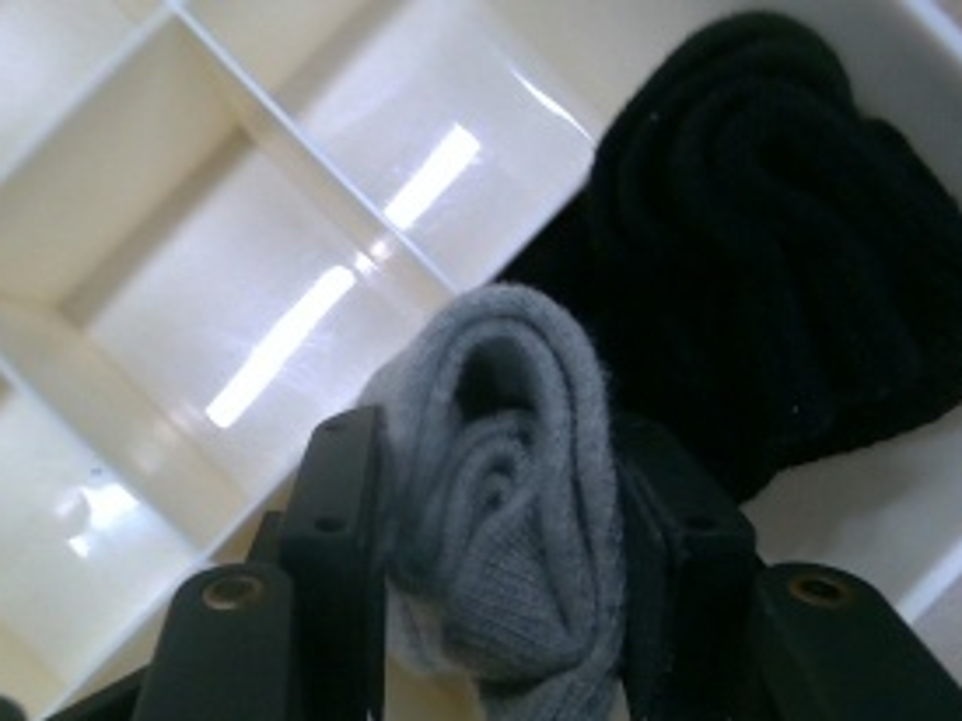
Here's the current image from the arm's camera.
Edge to edge, how wide is the cloth @ (795, 299)? Answer: ~2.4 inches
Which is at less depth: the white divided organiser @ (82, 229) or the cloth @ (795, 299)? Answer: the cloth
Can you measure the cloth @ (795, 299) to the white divided organiser @ (82, 229)? Answer: ~4.9 inches
